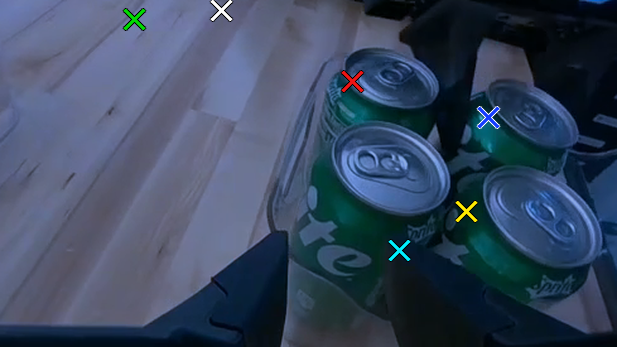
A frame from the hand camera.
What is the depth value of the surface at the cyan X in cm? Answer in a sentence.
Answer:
The surface at the cyan X sits 9 centimeters from the camera.
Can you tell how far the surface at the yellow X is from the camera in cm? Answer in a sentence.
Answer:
The surface at the yellow X sits 19 centimeters from the camera.
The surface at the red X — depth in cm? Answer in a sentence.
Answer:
The camera's distance to the surface at the red X comes out to 22 centimeters.
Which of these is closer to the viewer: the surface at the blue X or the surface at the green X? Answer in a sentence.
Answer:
Between the surface at the blue X and the surface at the green X, the one more in the foreground is the surface at the blue X.
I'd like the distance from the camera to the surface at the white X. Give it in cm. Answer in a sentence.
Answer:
The distance from the camera to the surface at the white X is 48 centimeters.
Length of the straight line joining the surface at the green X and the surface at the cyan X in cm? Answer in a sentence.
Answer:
The estimated distance from the surface at the cyan X to the surface at the green X is 44 centimeters.
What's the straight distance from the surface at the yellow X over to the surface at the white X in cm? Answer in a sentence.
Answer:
The estimated distance from the surface at the white X to the surface at the yellow X is 40 centimeters.
